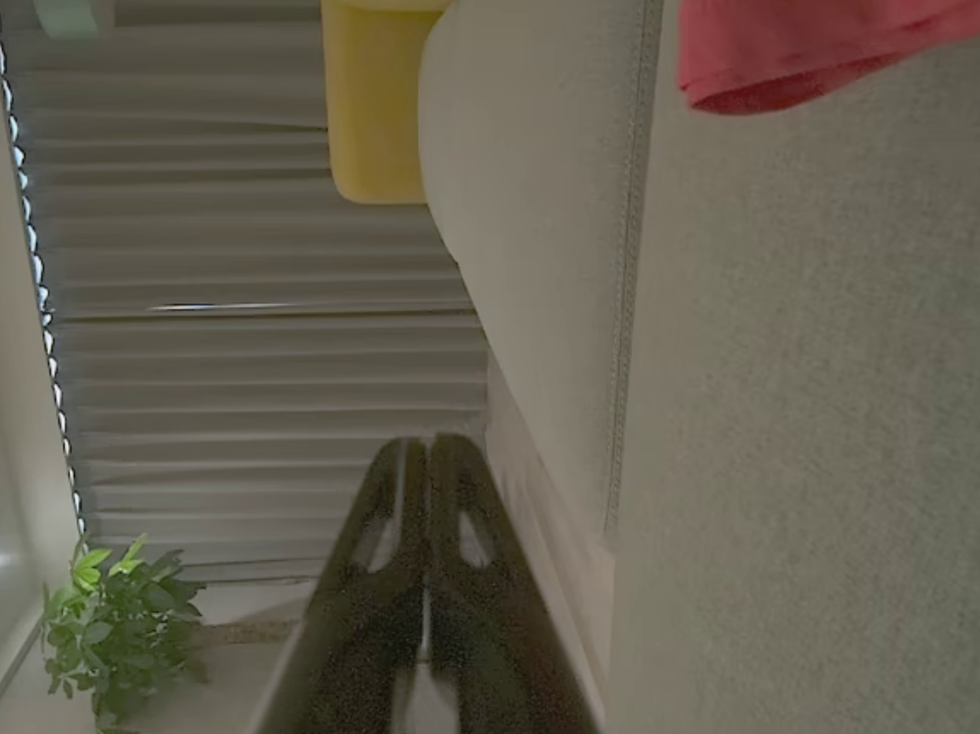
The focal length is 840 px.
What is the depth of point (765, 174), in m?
0.249
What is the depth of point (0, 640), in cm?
385.9
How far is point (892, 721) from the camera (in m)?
0.192
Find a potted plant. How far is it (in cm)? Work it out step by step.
Pixel: (118, 629)
Endpoints: (45, 646), (192, 637)
Apparent size = √((192 − 45)² + (646 − 637)²) = 147 px
Actual size ≈ 57.9 cm
Depth = focal length × actual size ÷ apparent size = 840 × 57.9 ÷ 147 = 330.9 cm
